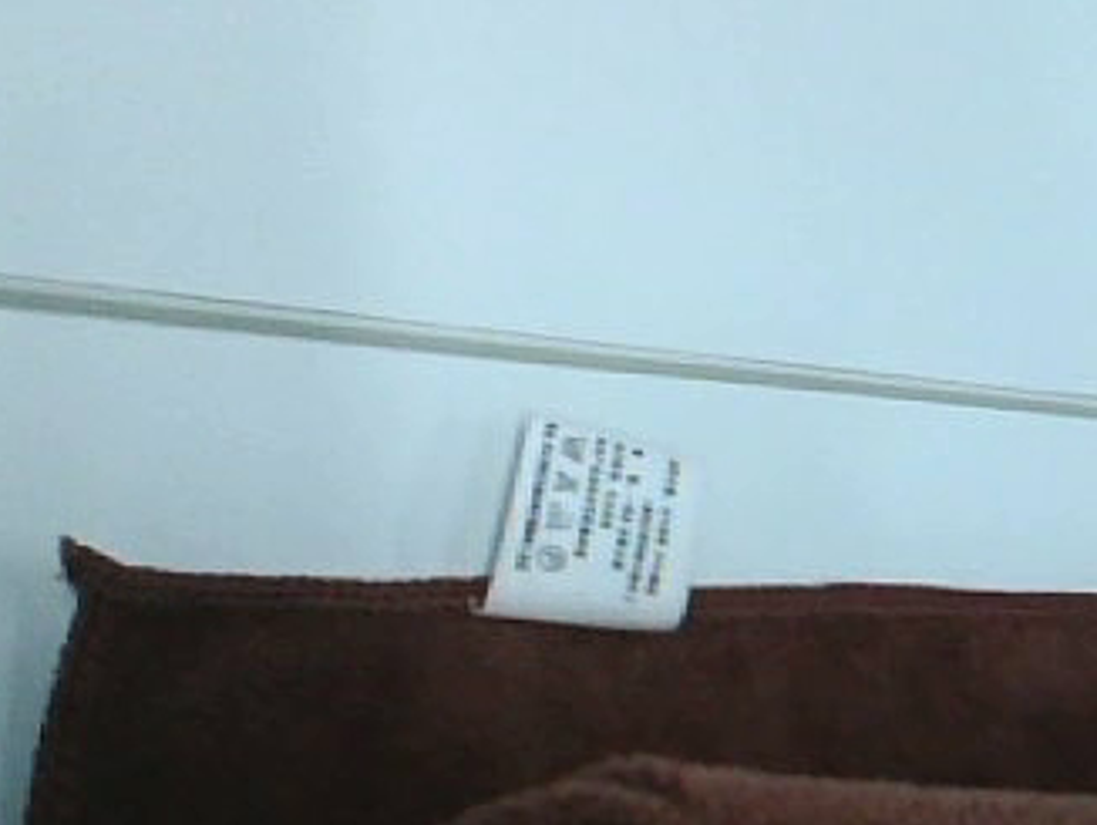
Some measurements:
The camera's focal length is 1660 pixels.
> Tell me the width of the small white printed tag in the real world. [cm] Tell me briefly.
Around 2.8 centimetres across.
